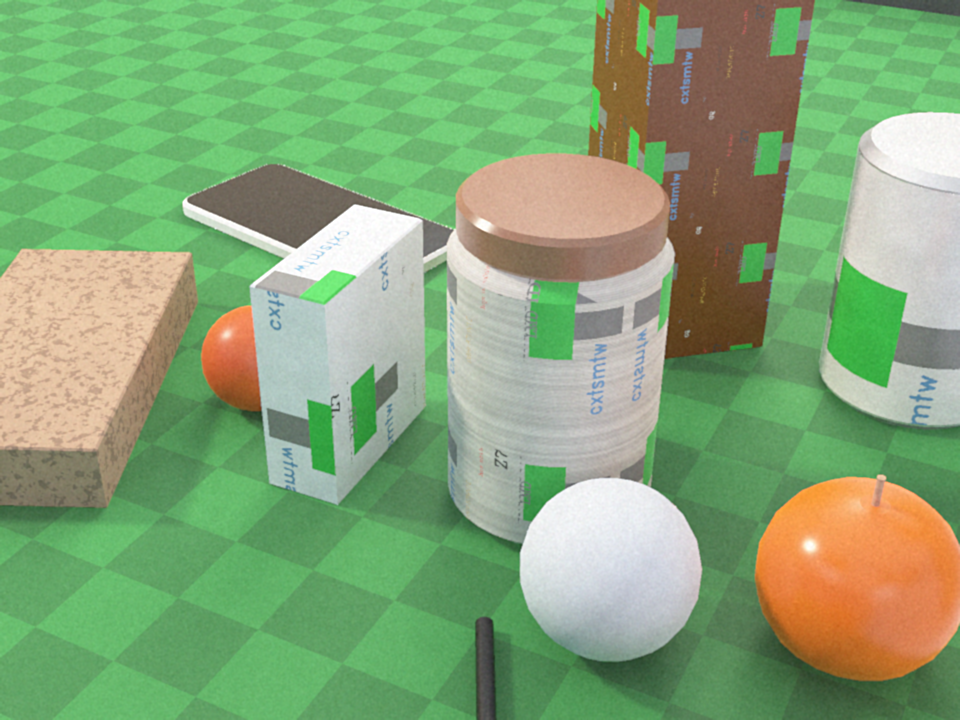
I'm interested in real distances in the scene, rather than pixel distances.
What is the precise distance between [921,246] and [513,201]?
16.7cm

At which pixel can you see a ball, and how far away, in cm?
(610, 569), 36.7 cm

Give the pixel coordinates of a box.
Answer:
[341, 350]

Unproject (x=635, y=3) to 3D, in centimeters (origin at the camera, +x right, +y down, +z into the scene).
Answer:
(6.0, -13.8, 48.7)

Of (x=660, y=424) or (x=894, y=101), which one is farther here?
(x=894, y=101)

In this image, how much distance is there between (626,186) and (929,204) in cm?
12.5

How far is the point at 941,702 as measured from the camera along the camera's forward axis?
15.21 inches

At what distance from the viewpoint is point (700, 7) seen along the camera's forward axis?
0.47 metres

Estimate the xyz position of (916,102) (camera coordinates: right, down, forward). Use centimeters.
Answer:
(28.7, -16.9, 82.5)

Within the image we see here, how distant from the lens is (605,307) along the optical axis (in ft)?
1.27

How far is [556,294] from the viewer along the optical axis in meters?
0.39

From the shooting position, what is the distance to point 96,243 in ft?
2.11

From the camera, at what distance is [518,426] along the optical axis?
0.41 meters

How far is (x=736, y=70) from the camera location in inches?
19.16

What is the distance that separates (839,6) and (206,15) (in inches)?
19.77

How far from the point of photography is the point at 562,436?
412mm

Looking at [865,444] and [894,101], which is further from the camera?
[894,101]

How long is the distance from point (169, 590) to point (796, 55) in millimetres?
309

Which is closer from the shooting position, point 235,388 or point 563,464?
point 563,464
